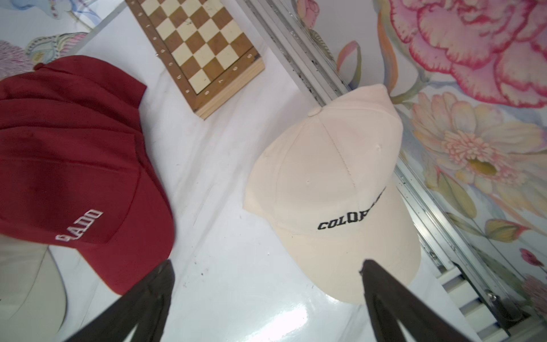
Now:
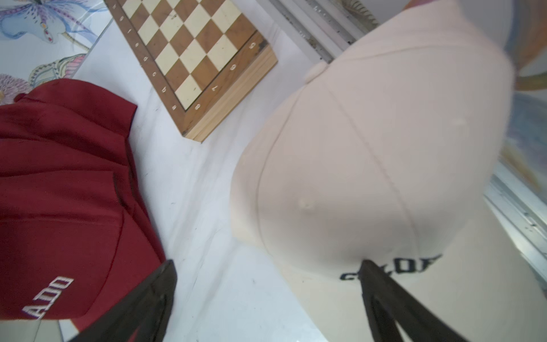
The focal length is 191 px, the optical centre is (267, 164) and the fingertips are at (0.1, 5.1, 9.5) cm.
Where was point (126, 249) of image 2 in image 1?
[141, 195]
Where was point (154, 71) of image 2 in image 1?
[170, 62]
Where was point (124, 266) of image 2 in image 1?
[140, 207]
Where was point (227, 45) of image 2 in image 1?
[231, 52]
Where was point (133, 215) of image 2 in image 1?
[146, 170]
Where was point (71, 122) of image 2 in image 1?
[97, 93]
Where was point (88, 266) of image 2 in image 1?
[114, 204]
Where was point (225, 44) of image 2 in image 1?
[229, 51]
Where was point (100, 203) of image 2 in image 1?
[124, 158]
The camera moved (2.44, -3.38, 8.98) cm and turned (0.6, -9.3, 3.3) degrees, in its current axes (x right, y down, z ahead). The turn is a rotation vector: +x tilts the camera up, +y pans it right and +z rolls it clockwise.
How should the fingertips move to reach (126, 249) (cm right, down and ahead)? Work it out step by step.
Match in image 1: (141, 195)
Lens distortion: small
With the camera's turn undone = (141, 195) rotated by (-0.6, 9.3, -3.3) degrees = (183, 200)
Shift in x = 183 − 126 = 57 px
Pixels from centre = 183 − 267 = -84 px
Depth = (focal length × move right − pixels from centre × move ahead) ÷ shift = (191 × 2.44 − (-84) × 8.98) ÷ 57 = (466.04 − (-754.32)) ÷ 57 = 1220.36 ÷ 57 = 21.4 cm
Right of the camera ≈ -15.8 cm
Down from the camera ≈ 8.9 cm
From the fingertips = (right, down, depth) − fingertips = (-15.8, 8.9, 21.4) − (0.1, 5.1, 9.5) = (-15.9, 3.8, 11.9) cm
Would closing now pinch that exact spot? no
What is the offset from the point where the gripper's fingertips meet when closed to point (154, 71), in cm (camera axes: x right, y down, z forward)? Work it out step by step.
Match in image 1: (170, 62)
Lens distortion: small
With the camera's turn undone = (170, 62) rotated by (-0.6, 9.3, -3.3) degrees = (202, 76)
Shift in x = 202 − 154 = 48 px
Pixels from centre = 202 − 267 = -65 px
Depth = (focal length × move right − pixels from centre × move ahead) ÷ shift = (191 × 2.44 − (-65) × 8.98) ÷ 48 = (466.04 − (-583.7)) ÷ 48 = 1049.74 ÷ 48 = 21.9 cm
Right of the camera ≈ -12.9 cm
Down from the camera ≈ -9.8 cm
From the fingertips = (right, down, depth) − fingertips = (-12.9, -9.8, 21.9) − (0.1, 5.1, 9.5) = (-13.0, -14.9, 12.4) cm
Would closing now pinch that exact spot? no
